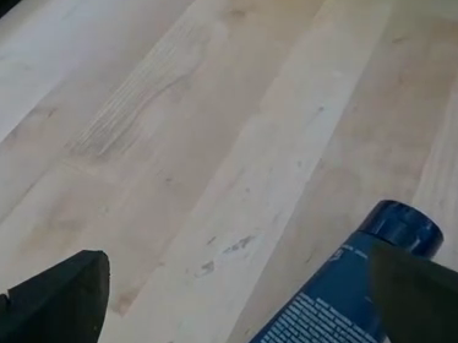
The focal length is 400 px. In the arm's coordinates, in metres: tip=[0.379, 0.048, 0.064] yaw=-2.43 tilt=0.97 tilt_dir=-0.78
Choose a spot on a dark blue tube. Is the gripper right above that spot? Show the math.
Dark blue tube: pixel (325, 321)
Spot straight below the gripper: (244, 329)
Error right in the image ≈ 0.031 m
Error up in the image ≈ -0.003 m
Image right, in the arm's axes = (cos(yaw), sin(yaw)) = (cos(-2.43), sin(-2.43)) = (-0.757, -0.653)
Image up, in the arm's axes = (-sin(yaw), cos(yaw)) = (0.653, -0.757)
Move = error right · image right + error up · image up = 0.031 · (-0.757, -0.653) + (-0.003) · (0.653, -0.757) = (-0.025, -0.018) m
Goal = tip + move = (0.379, 0.048) + (-0.025, -0.018) = (0.354, 0.030) m
Distance to move = √((-0.025)² + (-0.018)²) = 0.031 m
Lined up (within 0.02 m)? 0.031 ≥ 0.02, so no
